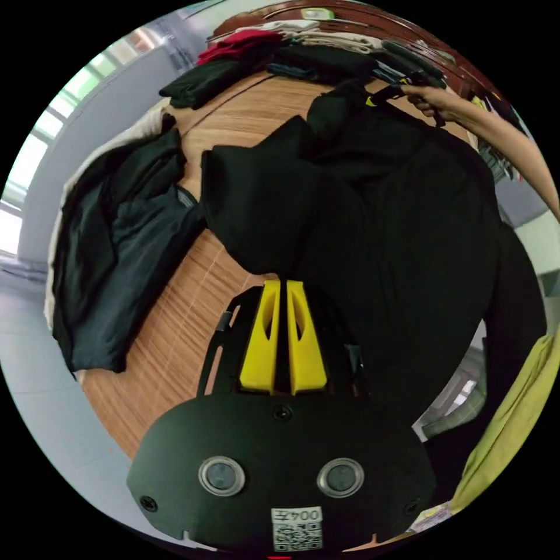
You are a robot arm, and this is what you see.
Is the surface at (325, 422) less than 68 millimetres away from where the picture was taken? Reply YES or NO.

YES.

